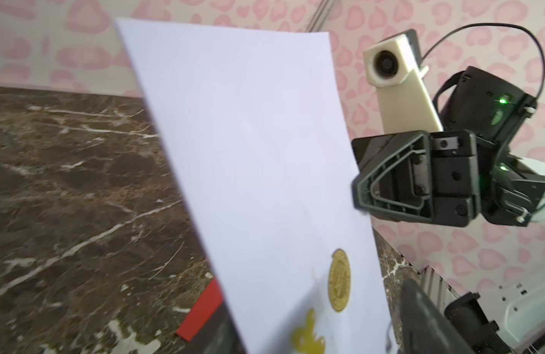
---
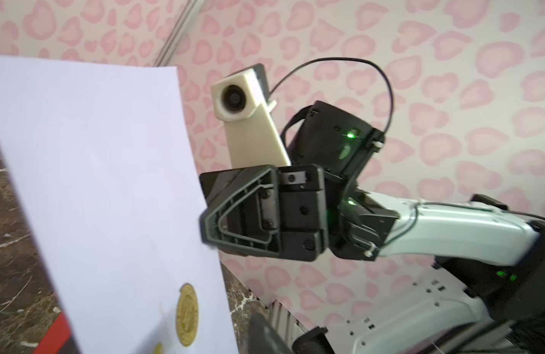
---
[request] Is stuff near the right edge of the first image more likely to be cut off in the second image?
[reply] no
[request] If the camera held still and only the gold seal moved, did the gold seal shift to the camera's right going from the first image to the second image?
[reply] no
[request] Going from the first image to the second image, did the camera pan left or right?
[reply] right
